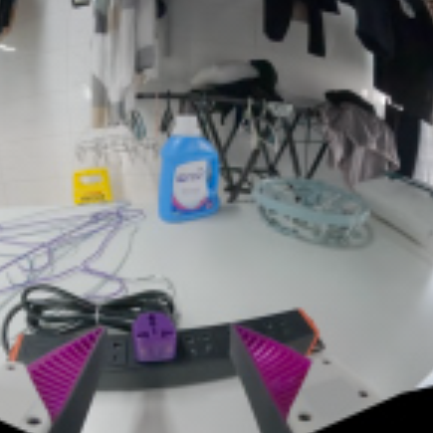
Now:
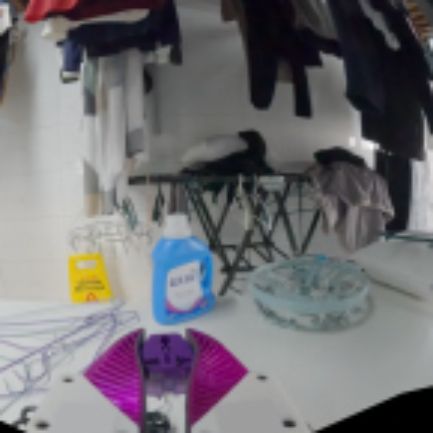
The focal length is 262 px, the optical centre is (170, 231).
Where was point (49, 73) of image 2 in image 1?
[59, 1]
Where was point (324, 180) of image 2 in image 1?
[332, 116]
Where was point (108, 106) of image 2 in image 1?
[120, 25]
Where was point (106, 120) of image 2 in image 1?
[116, 39]
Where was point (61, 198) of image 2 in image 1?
[67, 116]
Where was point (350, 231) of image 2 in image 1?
[355, 169]
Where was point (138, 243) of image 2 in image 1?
[145, 154]
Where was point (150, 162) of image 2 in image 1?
[159, 81]
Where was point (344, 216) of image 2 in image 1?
[350, 155]
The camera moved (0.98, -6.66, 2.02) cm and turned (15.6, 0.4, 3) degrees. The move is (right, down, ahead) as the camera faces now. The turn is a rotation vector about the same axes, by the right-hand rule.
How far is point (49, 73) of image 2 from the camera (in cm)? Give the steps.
Match in image 1: (59, 1)
Lens distortion: too large to triangulate
Depth by eye ≈ 138.0 cm
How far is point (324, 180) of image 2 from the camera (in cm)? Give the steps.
Match in image 1: (332, 116)
Lens distortion: too large to triangulate
Depth by eye ≈ 112.9 cm
